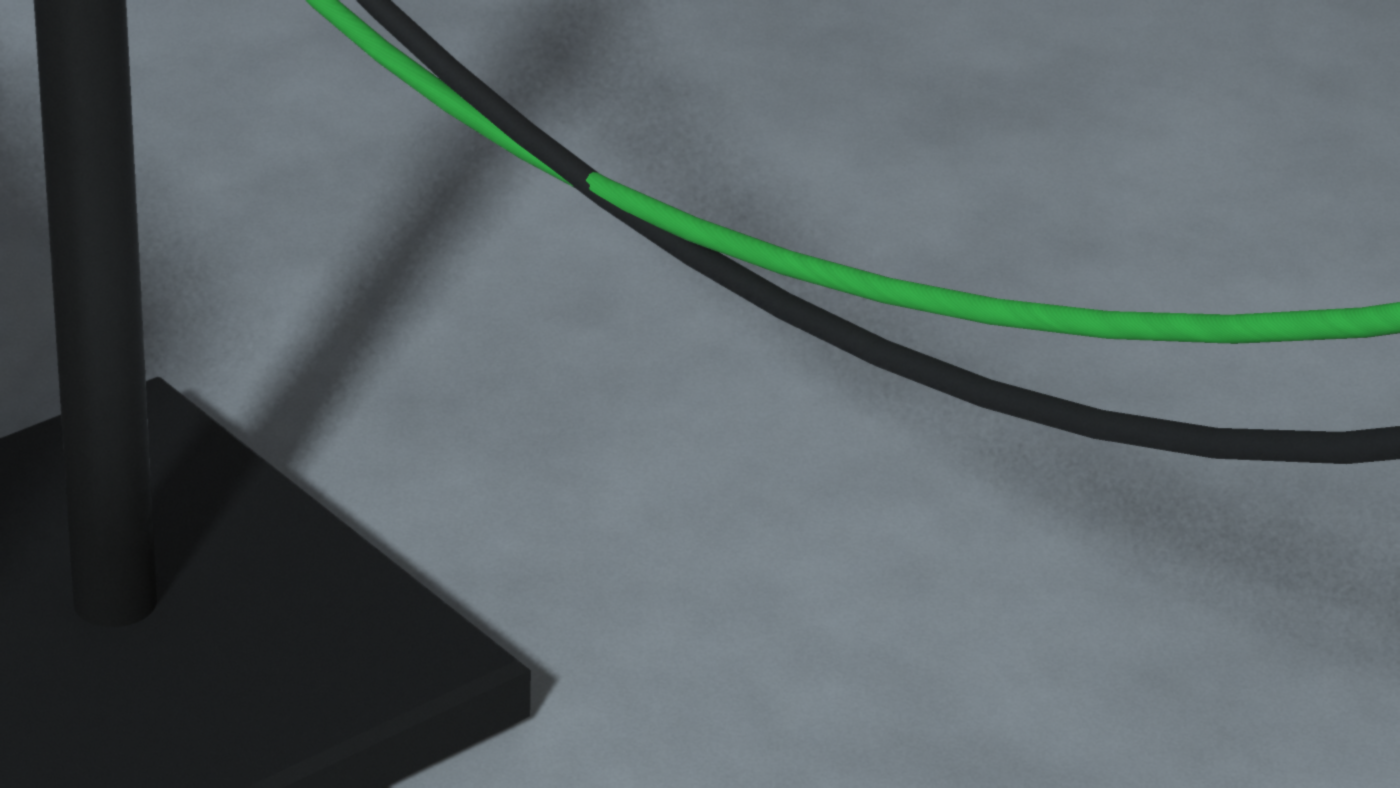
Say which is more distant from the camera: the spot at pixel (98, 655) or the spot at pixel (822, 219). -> spot at pixel (822, 219)
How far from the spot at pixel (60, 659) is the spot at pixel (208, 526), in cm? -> 4.9
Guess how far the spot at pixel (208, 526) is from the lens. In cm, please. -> 74.1
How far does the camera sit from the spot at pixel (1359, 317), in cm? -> 43.2
